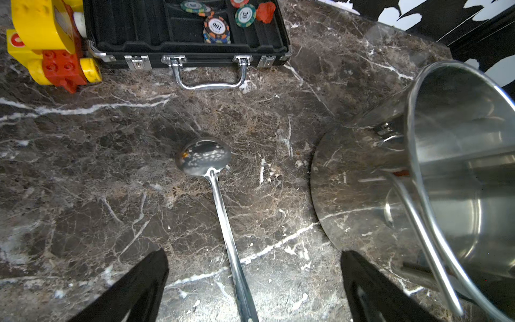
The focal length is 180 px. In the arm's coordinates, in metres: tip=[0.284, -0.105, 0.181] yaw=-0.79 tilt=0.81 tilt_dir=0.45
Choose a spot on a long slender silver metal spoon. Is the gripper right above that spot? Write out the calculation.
Long slender silver metal spoon: at (221, 211)
Spot straight below the gripper: (214, 230)
Offset right in the picture ~ 0.008 m
Offset up in the picture ~ 0.023 m
Picture right, in the arm's axes = (cos(yaw), sin(yaw)) = (cos(-0.79), sin(-0.79)) = (0.704, -0.710)
Picture up, in the arm's axes = (-sin(yaw), cos(yaw)) = (0.710, 0.704)
Move = offset right * picture right + offset up * picture up = 0.008 * (0.704, -0.710) + 0.023 * (0.710, 0.704) = (0.022, 0.011) m
New position = tip + move = (0.284, -0.105) + (0.022, 0.011) = (0.306, -0.094) m
Length of the move = sqrt(0.022**2 + 0.011**2) = 0.025 m
Lined up (within 0.02 m)? 0.025 >= 0.02, so no
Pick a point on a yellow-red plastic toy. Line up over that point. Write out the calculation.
Yellow-red plastic toy: at (47, 42)
Spot straight below the gripper: (214, 230)
Offset right in the picture ~ -0.189 m
Offset up in the picture ~ 0.182 m
Picture right, in the arm's axes = (cos(yaw), sin(yaw)) = (cos(-0.79), sin(-0.79)) = (0.704, -0.710)
Picture up, in the arm's axes = (-sin(yaw), cos(yaw)) = (0.710, 0.704)
Move = offset right * picture right + offset up * picture up = -0.189 * (0.704, -0.710) + 0.182 * (0.710, 0.704) = (-0.004, 0.262) m
New position = tip + move = (0.284, -0.105) + (-0.004, 0.262) = (0.280, 0.157) m
Length of the move = sqrt((-0.004)**2 + 0.262**2) = 0.262 m
Lined up to begin with (within 0.02 m)? 0.262 >= 0.02, so no
